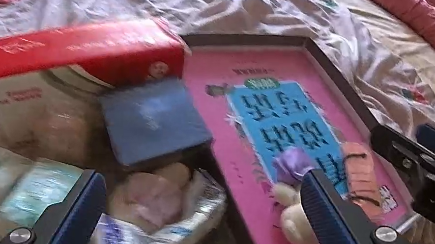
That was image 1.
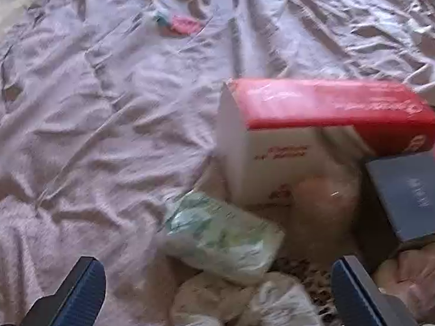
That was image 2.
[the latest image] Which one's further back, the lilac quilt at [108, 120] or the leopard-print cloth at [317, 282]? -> the lilac quilt
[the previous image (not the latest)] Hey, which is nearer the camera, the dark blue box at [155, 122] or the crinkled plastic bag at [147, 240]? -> the crinkled plastic bag
